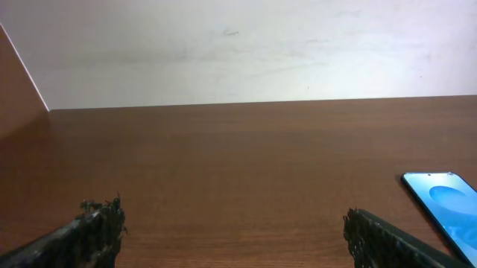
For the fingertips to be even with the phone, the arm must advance 0.178 meters.
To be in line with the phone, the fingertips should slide 0.270 meters to the right.
